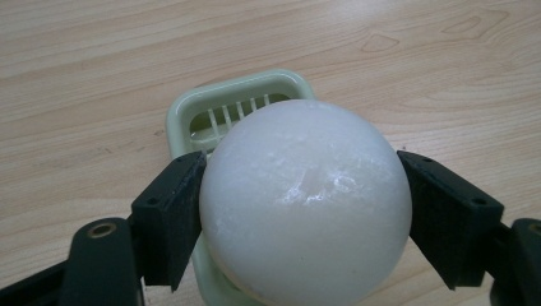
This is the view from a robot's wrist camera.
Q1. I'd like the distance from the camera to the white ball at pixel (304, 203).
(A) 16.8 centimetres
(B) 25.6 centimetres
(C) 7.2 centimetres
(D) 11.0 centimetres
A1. (C)

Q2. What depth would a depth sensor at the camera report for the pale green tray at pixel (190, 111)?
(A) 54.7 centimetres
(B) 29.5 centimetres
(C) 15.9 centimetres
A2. (C)

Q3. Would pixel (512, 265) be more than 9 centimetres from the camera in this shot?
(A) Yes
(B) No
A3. (B)

